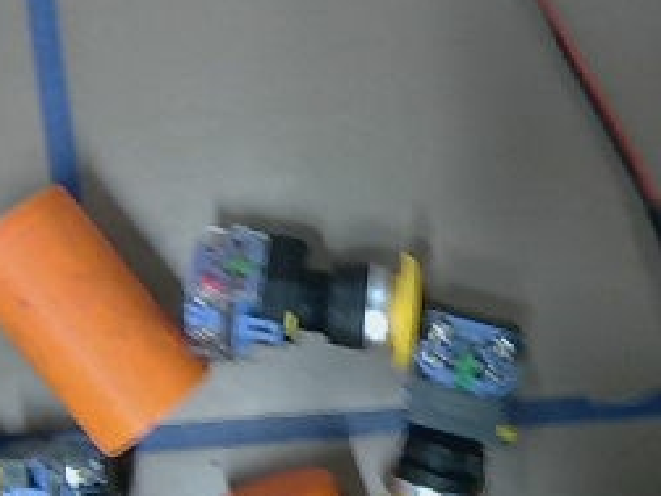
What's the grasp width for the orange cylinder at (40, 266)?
4.3 cm
